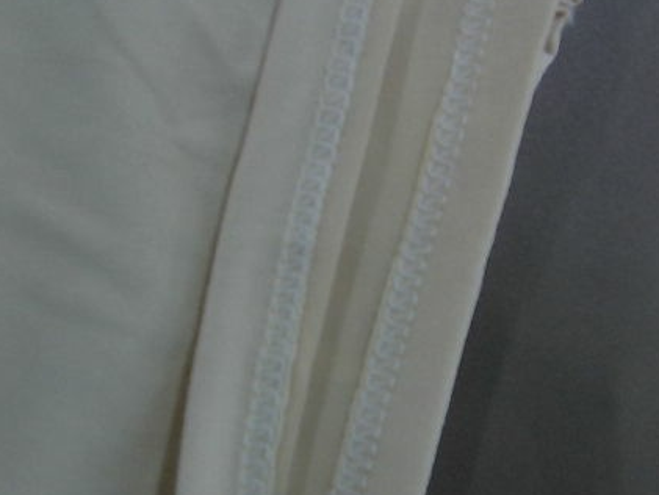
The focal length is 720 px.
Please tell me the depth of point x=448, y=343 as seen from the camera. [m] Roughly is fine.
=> 0.15 metres
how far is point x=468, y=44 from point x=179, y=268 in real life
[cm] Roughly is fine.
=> 8 centimetres
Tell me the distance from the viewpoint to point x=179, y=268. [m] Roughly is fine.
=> 0.14 metres
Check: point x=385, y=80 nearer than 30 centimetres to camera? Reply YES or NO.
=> YES
